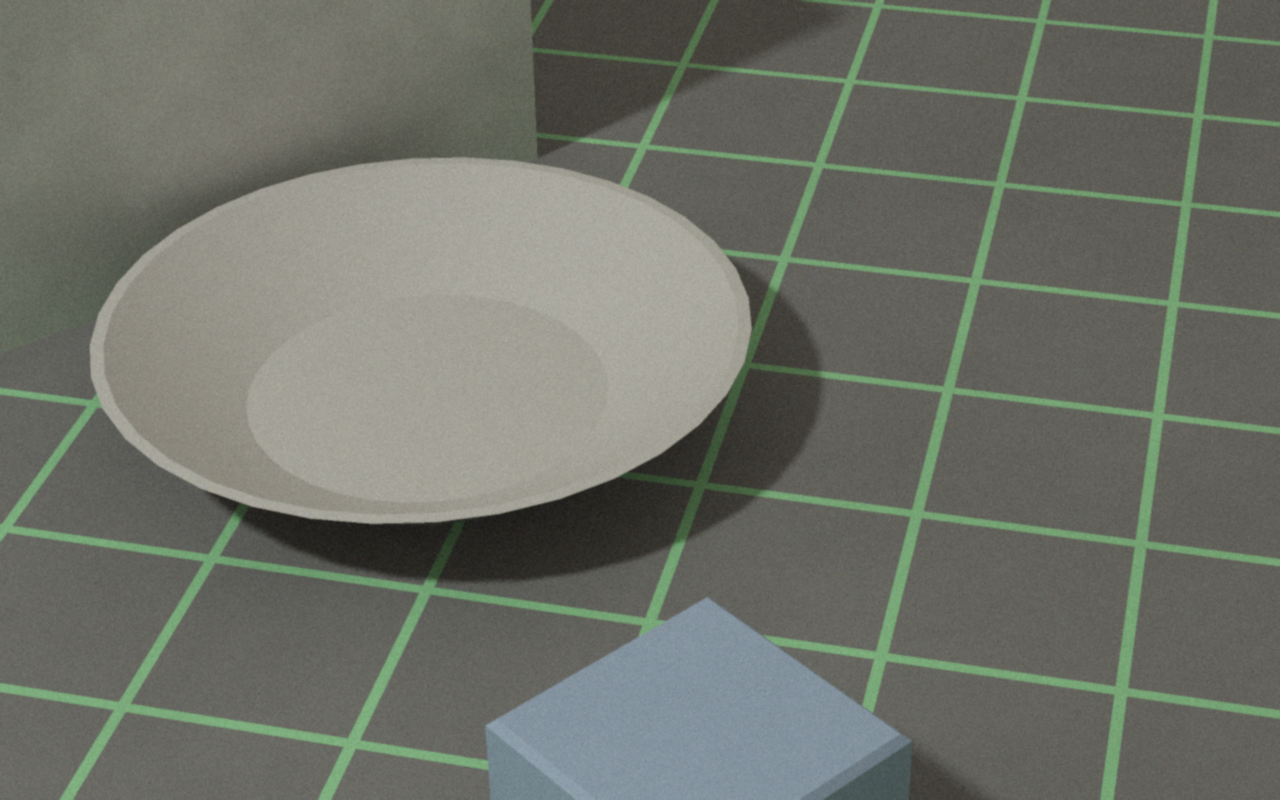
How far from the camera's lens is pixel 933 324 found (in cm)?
61.9

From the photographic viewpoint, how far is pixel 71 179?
0.60 meters

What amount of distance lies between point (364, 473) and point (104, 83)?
0.377 ft

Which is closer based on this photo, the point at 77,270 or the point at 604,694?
the point at 604,694

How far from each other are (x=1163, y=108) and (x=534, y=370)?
214mm

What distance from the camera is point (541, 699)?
43.4 centimetres

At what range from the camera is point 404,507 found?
0.55 m

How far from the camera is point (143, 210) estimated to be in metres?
0.62

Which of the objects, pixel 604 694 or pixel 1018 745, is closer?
pixel 604 694

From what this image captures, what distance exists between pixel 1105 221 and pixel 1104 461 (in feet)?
0.34

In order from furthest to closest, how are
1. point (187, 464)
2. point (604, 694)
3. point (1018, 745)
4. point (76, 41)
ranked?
point (76, 41) → point (187, 464) → point (1018, 745) → point (604, 694)

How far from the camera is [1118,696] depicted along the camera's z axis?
20.00 inches

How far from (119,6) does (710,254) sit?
0.15 metres

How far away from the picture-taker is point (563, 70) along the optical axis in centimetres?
72.9

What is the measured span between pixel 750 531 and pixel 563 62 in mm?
224

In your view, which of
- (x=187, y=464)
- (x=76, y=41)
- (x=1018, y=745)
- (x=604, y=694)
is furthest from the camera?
(x=76, y=41)

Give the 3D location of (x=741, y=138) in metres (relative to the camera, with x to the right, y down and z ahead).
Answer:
(0.028, -0.071, 0.695)

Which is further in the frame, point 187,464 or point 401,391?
point 401,391

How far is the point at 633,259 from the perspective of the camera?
0.61 meters

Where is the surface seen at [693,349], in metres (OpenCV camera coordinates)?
(0.012, -0.012, 0.582)

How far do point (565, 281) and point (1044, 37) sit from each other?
0.20 meters

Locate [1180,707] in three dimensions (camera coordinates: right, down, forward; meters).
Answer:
(0.107, 0.061, 0.505)

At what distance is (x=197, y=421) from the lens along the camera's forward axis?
572mm
